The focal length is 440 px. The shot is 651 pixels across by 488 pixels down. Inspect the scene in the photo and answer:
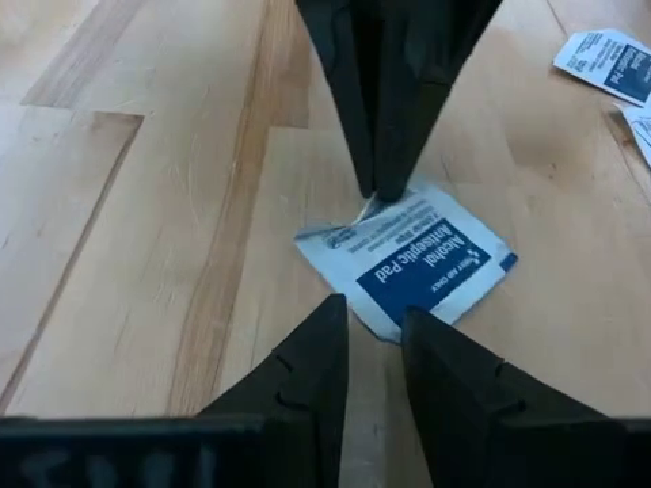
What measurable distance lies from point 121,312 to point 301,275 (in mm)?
46

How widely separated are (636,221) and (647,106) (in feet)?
0.238

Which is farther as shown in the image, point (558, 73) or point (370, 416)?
point (558, 73)

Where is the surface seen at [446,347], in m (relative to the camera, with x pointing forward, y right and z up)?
(0.081, 0.022, -0.019)

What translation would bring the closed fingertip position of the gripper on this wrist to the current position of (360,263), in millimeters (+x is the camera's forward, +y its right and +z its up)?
(14, -3, 14)

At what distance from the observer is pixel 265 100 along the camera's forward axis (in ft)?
0.537

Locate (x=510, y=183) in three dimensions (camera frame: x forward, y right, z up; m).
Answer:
(0.148, 0.063, 0.020)

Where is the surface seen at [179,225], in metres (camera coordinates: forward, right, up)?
(0.127, -0.042, 0.005)

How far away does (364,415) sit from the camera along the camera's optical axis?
100 mm

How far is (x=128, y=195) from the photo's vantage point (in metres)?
0.132

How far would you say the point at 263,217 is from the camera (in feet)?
0.430

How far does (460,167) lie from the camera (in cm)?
15.0

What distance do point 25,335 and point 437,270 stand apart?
106mm

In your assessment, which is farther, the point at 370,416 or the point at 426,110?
the point at 426,110

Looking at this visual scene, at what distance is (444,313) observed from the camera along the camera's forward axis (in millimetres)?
115

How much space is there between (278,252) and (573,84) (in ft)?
0.505

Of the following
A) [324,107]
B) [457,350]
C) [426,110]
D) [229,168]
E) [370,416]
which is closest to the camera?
[457,350]

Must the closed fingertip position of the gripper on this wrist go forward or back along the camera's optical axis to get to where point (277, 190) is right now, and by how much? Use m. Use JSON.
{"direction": "forward", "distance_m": 0.029}

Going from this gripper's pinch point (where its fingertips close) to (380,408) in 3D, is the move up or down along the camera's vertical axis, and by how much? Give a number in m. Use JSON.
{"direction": "down", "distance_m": 0.018}

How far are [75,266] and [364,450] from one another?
0.087 meters

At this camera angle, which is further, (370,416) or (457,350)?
(370,416)

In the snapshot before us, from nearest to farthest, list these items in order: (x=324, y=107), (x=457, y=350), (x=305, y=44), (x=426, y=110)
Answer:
(x=457, y=350) → (x=426, y=110) → (x=324, y=107) → (x=305, y=44)

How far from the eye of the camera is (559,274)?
0.415 ft

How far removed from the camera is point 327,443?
7.6 cm

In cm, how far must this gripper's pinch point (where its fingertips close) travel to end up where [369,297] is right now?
1.0

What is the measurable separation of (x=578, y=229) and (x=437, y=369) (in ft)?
0.292

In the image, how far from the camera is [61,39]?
177 millimetres
